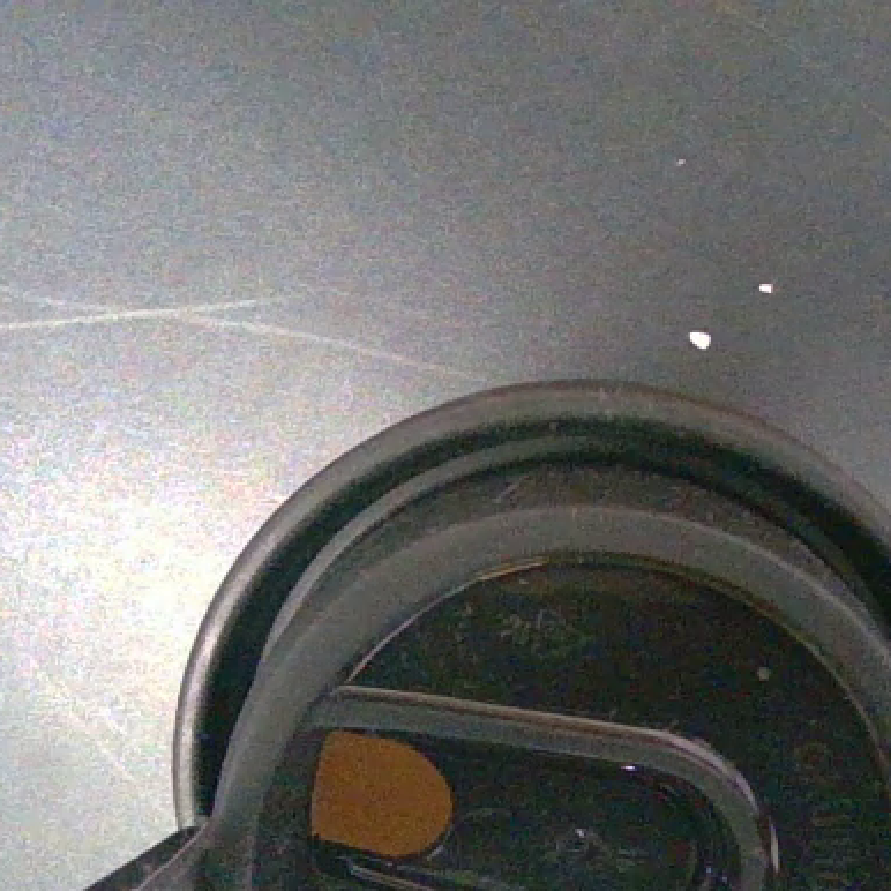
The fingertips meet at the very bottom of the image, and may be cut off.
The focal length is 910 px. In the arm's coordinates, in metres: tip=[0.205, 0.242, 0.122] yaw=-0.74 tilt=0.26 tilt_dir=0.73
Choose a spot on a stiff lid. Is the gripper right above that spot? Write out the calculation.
Stiff lid: at (578, 788)
Spot straight below the gripper: (582, 871)
Error right in the picture ~ -0.001 m
Error up in the picture ~ 0.011 m
Picture right, in the arm's axes = (cos(yaw), sin(yaw)) = (cos(-0.74), sin(-0.74)) = (0.738, -0.674)
Picture up, in the arm's axes = (-sin(yaw), cos(yaw)) = (0.674, 0.738)
Move = error right * picture right + error up * picture up = -0.001 * (0.738, -0.674) + 0.011 * (0.674, 0.738) = (0.007, 0.009) m
New position = tip + move = (0.205, 0.242) + (0.007, 0.009) = (0.212, 0.251) m
Length of the move = sqrt(0.007**2 + 0.009**2) = 0.011 m
Lined up (within 0.02 m)? 0.011 < 0.02, so yes
